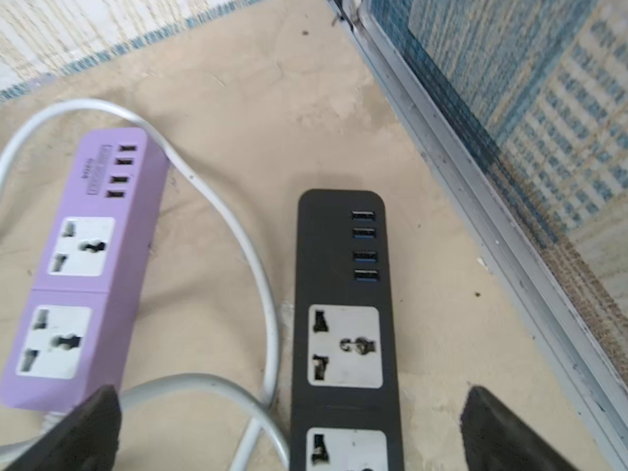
Operator: From the camera's viewpoint, on which side of the purple strip seen at (83, 271) is the black strip seen at (345, 336) not located: left or right?
Robot: left
Operator: On a slide of this picture viewed from its reverse side, which way from the purple strip seen at (83, 271) is the black strip seen at (345, 336), right or left?
Robot: left
